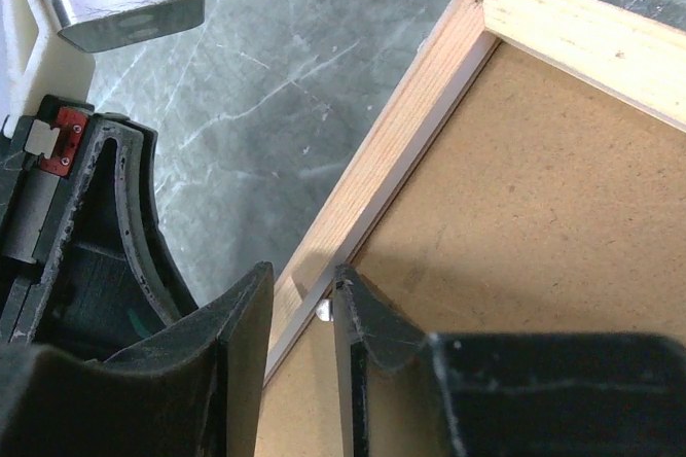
the brown backing board @ (565, 221) offset left or right (centimetres; use signs: + is left)	-7
required lateral move for the wood strip @ (674, 74)	right
